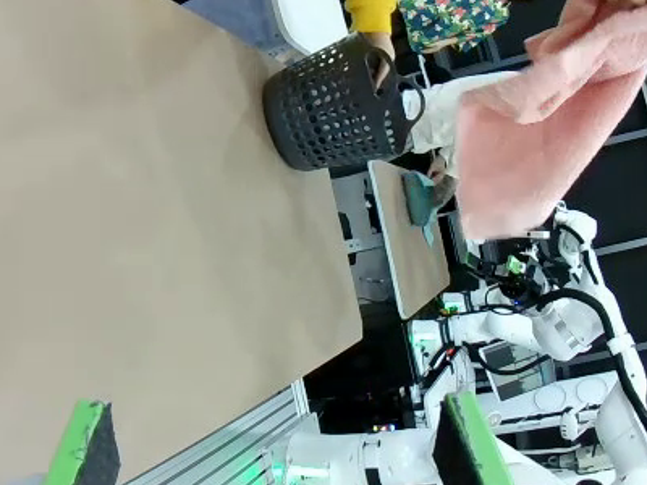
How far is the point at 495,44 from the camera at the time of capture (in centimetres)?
420.0

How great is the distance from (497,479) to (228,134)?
0.81 metres

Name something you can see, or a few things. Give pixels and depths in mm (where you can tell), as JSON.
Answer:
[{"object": "basket", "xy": [330, 118], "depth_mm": 966}, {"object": "towel", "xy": [573, 78]}]

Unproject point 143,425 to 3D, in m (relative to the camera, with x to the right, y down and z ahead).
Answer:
(-0.182, 0.187, 0.558)

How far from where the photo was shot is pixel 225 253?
79.1 cm

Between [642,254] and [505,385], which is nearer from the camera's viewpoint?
[505,385]

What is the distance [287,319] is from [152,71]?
432mm

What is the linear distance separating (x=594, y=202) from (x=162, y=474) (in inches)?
155.96

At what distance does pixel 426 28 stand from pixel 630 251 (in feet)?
7.27

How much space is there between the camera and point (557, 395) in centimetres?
325.3

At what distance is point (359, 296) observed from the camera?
2141 millimetres

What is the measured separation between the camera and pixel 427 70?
4.41m

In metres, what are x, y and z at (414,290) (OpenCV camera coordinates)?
(0.356, 0.184, 2.259)

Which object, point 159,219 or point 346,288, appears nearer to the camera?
point 159,219

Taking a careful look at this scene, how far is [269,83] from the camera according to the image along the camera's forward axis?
3.364ft

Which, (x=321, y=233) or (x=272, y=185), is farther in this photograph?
(x=321, y=233)

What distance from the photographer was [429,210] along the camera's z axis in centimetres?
267.6

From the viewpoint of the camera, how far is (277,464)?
1044mm
